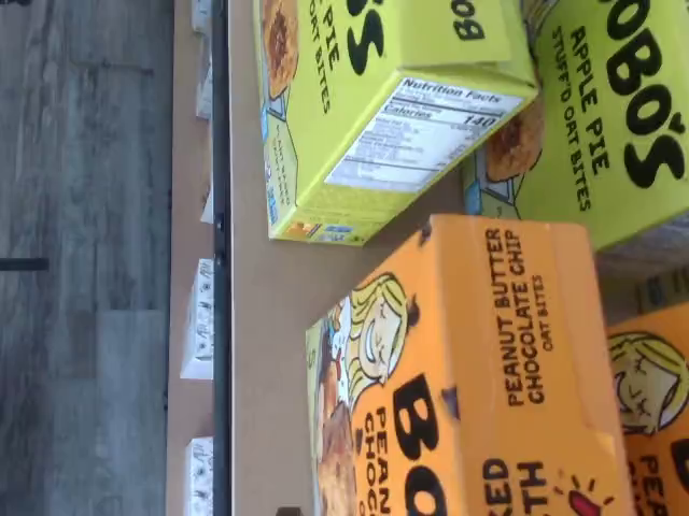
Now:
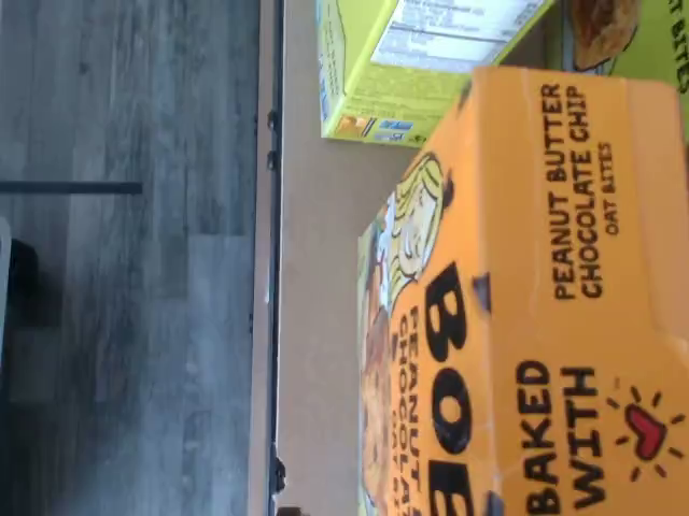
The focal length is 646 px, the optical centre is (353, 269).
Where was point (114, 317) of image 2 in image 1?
[17, 400]
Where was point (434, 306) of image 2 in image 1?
[403, 410]
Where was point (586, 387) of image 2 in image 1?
[537, 478]
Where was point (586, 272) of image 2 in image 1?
[530, 382]
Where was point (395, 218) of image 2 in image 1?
[352, 322]
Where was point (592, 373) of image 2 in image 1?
[541, 466]
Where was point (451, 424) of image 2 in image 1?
[426, 514]
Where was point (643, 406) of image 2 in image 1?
[582, 492]
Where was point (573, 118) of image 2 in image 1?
[511, 256]
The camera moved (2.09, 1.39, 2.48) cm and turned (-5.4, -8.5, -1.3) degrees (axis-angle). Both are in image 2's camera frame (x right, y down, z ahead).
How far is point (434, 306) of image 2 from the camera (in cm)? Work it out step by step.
Same point in image 1: (403, 410)
Lens distortion: small
With the camera's turn undone = (403, 410) rotated by (5.4, 8.5, 1.3) degrees = (497, 352)
Parallax in x = 497 - 434 = 63 px
Pixels from centre = 497 - 353 = 144 px
Depth = (focal length * move right - pixels from centre * move ahead) / parallax = (646 * 2.09 - 144 * 2.48) / 63 = (1350.14 - 357.12) / 63 = 993.02 / 63 = 15.8 cm
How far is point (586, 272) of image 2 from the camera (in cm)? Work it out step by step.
Same point in image 1: (530, 382)
Lens distortion: small
With the camera's turn undone = (530, 382) rotated by (5.4, 8.5, 1.3) degrees = (633, 330)
Parallax in y = 330 - 272 = 58 px
Pixels from centre = 330 - 269 = 61 px
Depth = (focal length * move down - pixels from centre * move ahead) / parallax = (646 * 1.39 - 61 * 2.48) / 58 = (897.94 - 151.28) / 58 = 746.66 / 58 = 12.9 cm
